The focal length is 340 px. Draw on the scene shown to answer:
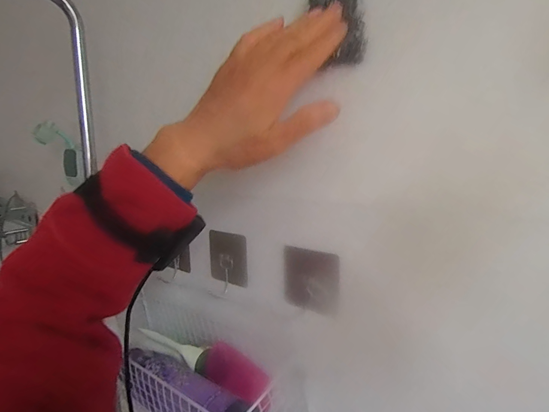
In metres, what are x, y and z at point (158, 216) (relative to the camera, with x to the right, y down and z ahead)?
(-0.098, 0.009, 0.282)

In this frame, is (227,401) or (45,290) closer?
(45,290)

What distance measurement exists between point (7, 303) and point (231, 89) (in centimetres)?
23.9

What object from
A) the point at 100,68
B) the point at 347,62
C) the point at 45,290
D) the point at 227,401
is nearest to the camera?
the point at 45,290

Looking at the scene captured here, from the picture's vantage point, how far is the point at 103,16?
63.2 cm

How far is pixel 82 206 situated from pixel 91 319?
0.306 feet

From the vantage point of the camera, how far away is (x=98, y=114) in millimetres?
596

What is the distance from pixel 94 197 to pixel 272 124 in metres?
0.152

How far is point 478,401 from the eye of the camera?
0.275 meters

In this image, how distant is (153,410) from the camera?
0.369 meters

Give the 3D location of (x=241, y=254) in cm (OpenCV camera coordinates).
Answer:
(-4.1, 5.9, 41.5)

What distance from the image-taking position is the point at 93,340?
275 mm

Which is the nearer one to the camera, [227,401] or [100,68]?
[227,401]

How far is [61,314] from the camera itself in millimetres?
252

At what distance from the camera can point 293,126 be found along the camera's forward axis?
264 mm

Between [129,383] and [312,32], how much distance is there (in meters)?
0.419

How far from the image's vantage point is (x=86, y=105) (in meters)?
0.467

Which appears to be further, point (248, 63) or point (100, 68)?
point (100, 68)

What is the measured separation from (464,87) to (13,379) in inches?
15.64

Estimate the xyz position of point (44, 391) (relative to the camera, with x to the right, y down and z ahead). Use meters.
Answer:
(-0.182, 0.147, 0.257)

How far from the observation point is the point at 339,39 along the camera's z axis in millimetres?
288

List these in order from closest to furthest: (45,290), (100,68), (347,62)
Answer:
(45,290) → (347,62) → (100,68)

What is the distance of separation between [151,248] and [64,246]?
6.6 centimetres
